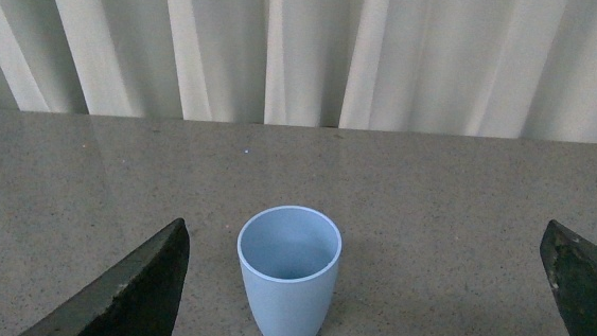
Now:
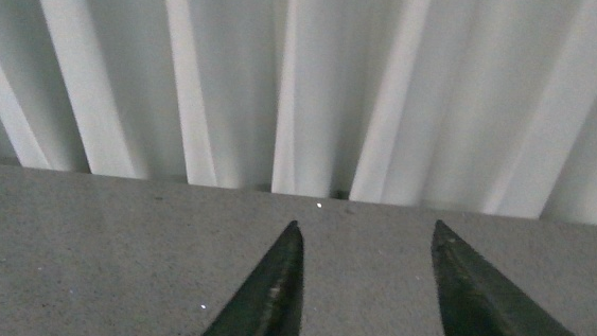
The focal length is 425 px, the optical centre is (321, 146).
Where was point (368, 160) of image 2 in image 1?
[354, 83]
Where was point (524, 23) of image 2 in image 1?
out of view
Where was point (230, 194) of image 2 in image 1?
[225, 126]
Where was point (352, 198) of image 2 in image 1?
[341, 125]
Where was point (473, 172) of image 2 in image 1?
[454, 95]
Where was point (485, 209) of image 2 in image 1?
[467, 130]
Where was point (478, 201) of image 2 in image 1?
[461, 124]
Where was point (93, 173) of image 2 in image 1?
[91, 113]
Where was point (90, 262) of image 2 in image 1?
[94, 181]
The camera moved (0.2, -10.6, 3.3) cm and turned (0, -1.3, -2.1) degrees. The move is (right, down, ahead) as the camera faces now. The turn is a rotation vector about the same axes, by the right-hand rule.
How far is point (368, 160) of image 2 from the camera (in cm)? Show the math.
Match in image 1: (354, 83)
Lens distortion: small
Without the rotation = (354, 83) rotated by (0, 1.3, 2.1) degrees = (366, 84)
Parallax in y = 84 - 160 = -76 px
Pixels from centre = 84 - 146 = -62 px
Depth = (focal length * move down - pixels from centre * move ahead) / parallax = (425 * (-10.6) - (-62) * 3.3) / (-76) = (-4505 - (-204.6)) / (-76) = -4300.4 / (-76) = 56.6 cm
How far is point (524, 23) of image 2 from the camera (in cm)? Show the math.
Match in image 1: out of view, so can't triangulate
Estimated depth: about 47.6 cm
